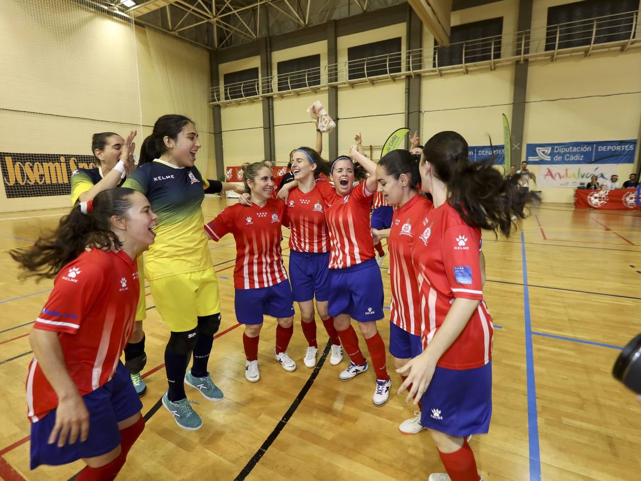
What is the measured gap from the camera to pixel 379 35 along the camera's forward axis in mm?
17454

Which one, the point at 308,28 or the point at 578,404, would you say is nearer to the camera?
the point at 578,404

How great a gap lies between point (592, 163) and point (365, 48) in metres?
11.9

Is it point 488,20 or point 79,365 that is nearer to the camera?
point 79,365

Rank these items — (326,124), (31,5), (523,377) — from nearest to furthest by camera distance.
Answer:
(523,377) < (326,124) < (31,5)

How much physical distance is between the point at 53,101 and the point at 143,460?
60.0ft

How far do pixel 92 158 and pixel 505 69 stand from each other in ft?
63.1

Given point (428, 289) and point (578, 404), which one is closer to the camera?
point (428, 289)

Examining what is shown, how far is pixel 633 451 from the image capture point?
2143 mm

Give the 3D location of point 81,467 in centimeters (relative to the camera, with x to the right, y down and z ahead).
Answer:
(-152, 145, 227)

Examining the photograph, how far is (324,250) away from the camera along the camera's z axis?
3.16 m

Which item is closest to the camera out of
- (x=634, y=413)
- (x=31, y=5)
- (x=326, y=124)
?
(x=634, y=413)

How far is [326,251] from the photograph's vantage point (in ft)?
10.4

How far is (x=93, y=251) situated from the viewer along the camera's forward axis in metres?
1.53

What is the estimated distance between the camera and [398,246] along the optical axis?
2.11 m

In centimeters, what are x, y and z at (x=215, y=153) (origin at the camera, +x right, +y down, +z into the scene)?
(-720, -595, 2407)

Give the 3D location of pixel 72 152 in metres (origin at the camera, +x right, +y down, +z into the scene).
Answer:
(-11.29, -4.00, 16.22)

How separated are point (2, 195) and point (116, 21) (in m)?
9.56

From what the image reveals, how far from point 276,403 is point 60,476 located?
1.38m

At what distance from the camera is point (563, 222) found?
10.7 metres

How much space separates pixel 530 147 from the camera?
15.0 m

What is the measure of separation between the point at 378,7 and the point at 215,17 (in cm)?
917

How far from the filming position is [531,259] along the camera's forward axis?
6.72 m
